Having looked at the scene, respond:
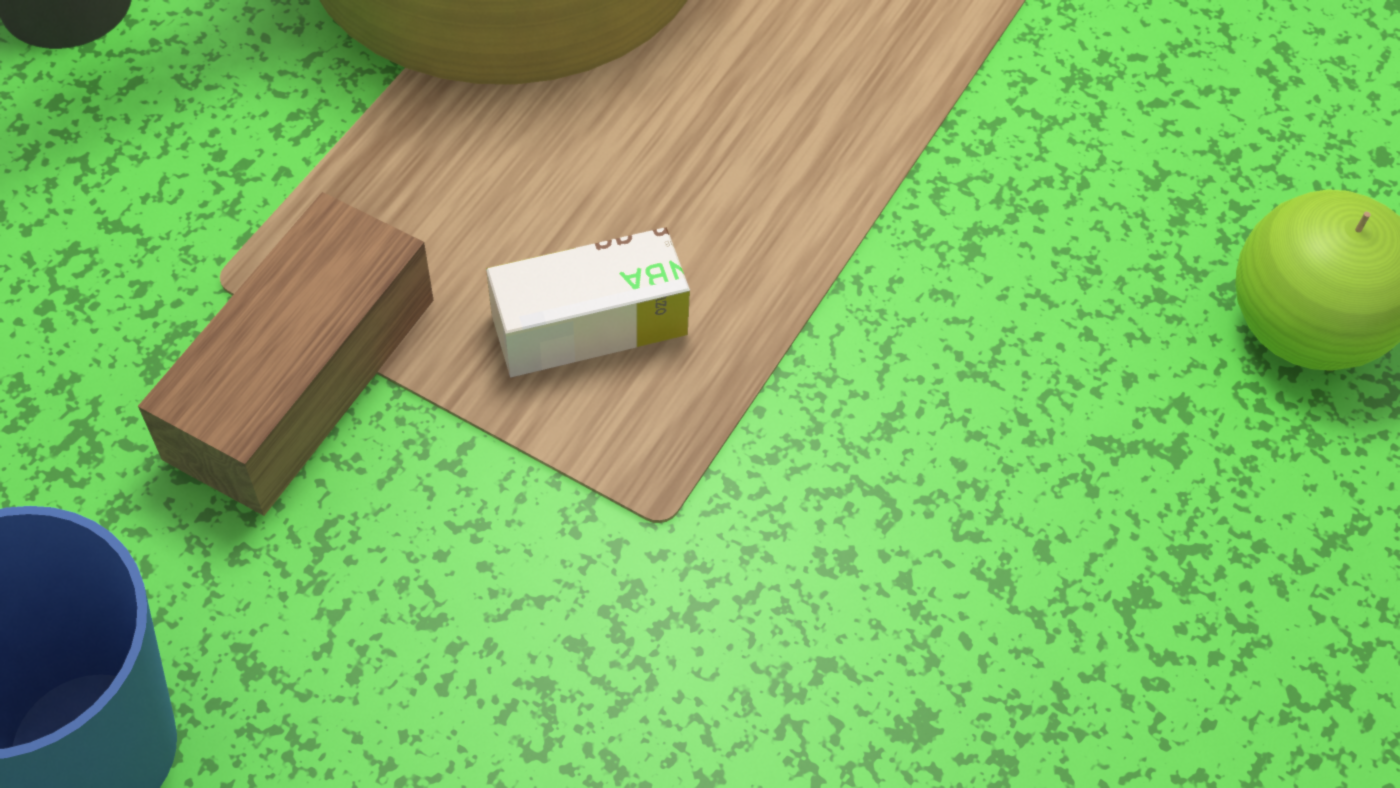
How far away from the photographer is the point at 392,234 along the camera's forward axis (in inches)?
28.21

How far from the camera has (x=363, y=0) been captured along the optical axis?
2.594 feet

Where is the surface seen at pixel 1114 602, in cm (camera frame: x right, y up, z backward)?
(15.8, -8.0, -69.0)

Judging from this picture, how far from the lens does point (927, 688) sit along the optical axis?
0.67 metres

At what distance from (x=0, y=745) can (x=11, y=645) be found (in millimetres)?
38

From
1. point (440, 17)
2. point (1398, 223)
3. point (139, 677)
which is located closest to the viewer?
point (139, 677)

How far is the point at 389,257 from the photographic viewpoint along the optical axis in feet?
2.33

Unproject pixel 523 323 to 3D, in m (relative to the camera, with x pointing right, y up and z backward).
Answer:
(-0.069, 0.027, -0.705)

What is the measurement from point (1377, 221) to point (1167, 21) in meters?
0.18

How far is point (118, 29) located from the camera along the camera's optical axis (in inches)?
32.51

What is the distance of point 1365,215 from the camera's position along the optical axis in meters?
0.69

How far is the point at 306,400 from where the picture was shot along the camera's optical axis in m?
0.68

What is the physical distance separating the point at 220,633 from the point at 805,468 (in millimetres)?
232

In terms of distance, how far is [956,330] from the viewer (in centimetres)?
75.3

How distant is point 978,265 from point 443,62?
253mm

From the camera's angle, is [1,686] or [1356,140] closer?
[1,686]

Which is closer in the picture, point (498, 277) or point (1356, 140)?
point (498, 277)
